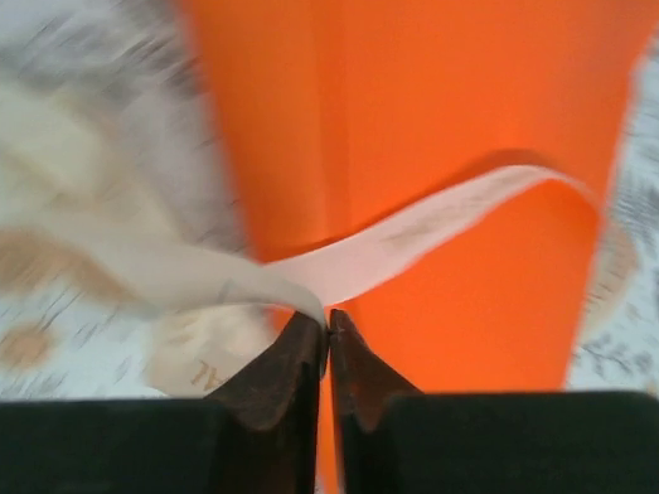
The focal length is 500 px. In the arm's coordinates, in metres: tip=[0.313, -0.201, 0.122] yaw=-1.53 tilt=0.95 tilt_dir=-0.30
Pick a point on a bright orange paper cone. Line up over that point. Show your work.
Bright orange paper cone: pixel (425, 102)
Going straight down, the gripper lands at: (233, 292)
Offset right in the picture ≈ 0.070 m
Offset up in the picture ≈ 0.086 m
Picture right, in the arm's axes = (cos(yaw), sin(yaw)) = (cos(-1.53), sin(-1.53)) = (0.041, -0.999)
Picture up, in the arm's axes = (-sin(yaw), cos(yaw)) = (0.999, 0.041)
Move = offset right × picture right + offset up × picture up = 0.070 × (0.041, -0.999) + 0.086 × (0.999, 0.041) = (0.089, -0.066) m
Goal = tip + move = (0.313, -0.201) + (0.089, -0.066) = (0.402, -0.267) m
Length of the move = √(0.089² + (-0.066)²) = 0.111 m
Lined up already (within 0.02 m)? 0.111 ≥ 0.02, so no
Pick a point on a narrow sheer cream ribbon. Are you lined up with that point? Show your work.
Narrow sheer cream ribbon: pixel (425, 235)
Going straight down, the gripper lands at: (233, 292)
Offset right in the picture ≈ 0.077 m
Offset up in the picture ≈ 0.029 m
Picture right, in the arm's axes = (cos(yaw), sin(yaw)) = (cos(-1.53), sin(-1.53)) = (0.041, -0.999)
Picture up, in the arm's axes = (-sin(yaw), cos(yaw)) = (0.999, 0.041)
Move = offset right × picture right + offset up × picture up = 0.077 × (0.041, -0.999) + 0.029 × (0.999, 0.041) = (0.032, -0.076) m
Goal = tip + move = (0.313, -0.201) + (0.032, -0.076) = (0.345, -0.277) m
Length of the move = √(0.032² + (-0.076)²) = 0.082 m
Lined up (within 0.02 m)? 0.082 ≥ 0.02, so no
